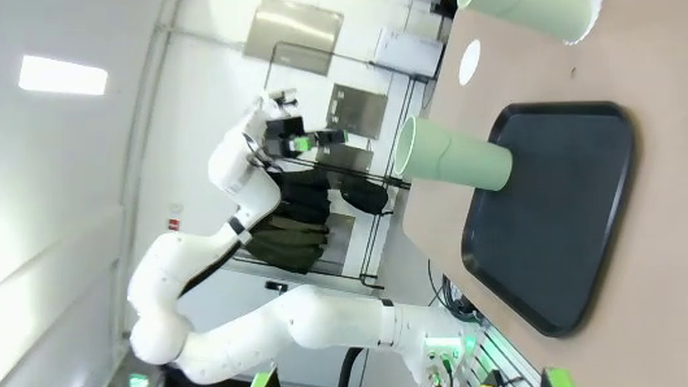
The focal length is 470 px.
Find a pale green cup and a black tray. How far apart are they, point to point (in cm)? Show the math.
Pale green cup: at (430, 152), depth: about 62.1 cm
Black tray: at (536, 234), depth: about 57.8 cm
Gap across the image: about 17.2 cm
Depth gap = 62.1 - 57.8 = 4.3 cm
Distance = sqrt(gap across the image^2 + depth gap^2) = sqrt(17.2^2 + 4.3^2) = 17.7 cm
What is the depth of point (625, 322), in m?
0.402
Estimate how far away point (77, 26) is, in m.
2.237
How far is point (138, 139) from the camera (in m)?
3.723
